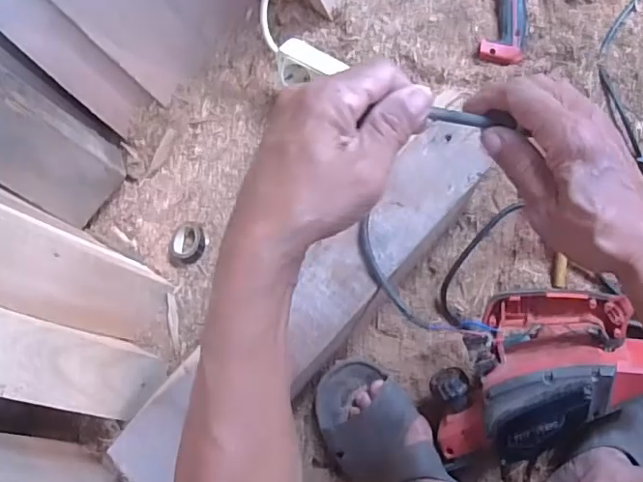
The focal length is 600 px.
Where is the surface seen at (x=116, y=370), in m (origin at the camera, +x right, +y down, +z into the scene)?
(-0.240, 0.146, 0.649)

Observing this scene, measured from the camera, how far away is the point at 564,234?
1.050 ft

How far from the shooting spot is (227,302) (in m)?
0.318

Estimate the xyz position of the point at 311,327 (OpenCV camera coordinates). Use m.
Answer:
(-0.011, 0.091, 0.620)

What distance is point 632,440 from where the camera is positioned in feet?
1.812

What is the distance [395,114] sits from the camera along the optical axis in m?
0.315

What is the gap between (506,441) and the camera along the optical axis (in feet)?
1.766

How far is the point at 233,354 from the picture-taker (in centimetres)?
32.6

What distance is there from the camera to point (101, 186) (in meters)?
0.785

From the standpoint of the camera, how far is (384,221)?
2.065 feet

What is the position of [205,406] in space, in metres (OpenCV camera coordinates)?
(-0.070, 0.096, 0.337)

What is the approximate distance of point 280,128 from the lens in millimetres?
313
